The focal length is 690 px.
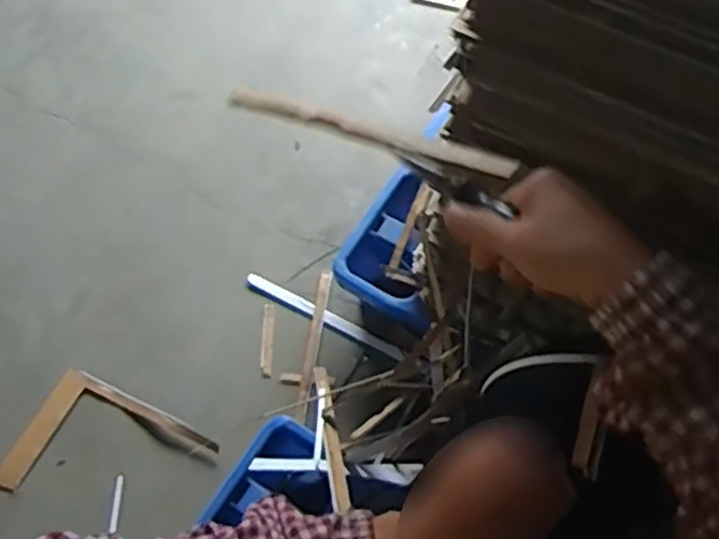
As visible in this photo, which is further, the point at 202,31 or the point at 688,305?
the point at 202,31

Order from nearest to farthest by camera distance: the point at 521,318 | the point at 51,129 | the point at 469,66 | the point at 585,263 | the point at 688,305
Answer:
the point at 688,305 → the point at 585,263 → the point at 469,66 → the point at 521,318 → the point at 51,129

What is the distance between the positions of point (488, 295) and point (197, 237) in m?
0.520

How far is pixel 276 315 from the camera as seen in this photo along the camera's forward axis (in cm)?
109.8

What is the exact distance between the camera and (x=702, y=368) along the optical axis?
0.996 feet

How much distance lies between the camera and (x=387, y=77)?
1.297 m

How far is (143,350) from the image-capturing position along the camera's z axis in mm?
1088

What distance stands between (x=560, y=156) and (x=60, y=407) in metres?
0.811

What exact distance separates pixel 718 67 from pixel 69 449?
96.4 centimetres

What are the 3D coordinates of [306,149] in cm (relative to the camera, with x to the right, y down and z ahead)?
(-9.3, -21.3, 123.4)

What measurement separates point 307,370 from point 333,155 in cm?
39.8

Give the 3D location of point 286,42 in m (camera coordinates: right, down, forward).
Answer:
(-0.140, -0.437, 1.338)

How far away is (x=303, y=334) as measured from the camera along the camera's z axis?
107.7cm

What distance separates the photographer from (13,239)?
1158mm

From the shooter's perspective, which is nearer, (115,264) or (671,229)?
(671,229)

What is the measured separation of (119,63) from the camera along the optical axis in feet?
4.343

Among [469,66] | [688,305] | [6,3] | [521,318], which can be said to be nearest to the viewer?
[688,305]

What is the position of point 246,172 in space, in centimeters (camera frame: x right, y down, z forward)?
(-19.3, -16.7, 119.8)

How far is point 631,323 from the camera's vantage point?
12.74 inches

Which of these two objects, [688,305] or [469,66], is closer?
[688,305]

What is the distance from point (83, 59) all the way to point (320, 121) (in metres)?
0.999

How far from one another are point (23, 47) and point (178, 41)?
29.3cm

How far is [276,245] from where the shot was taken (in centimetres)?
115.0
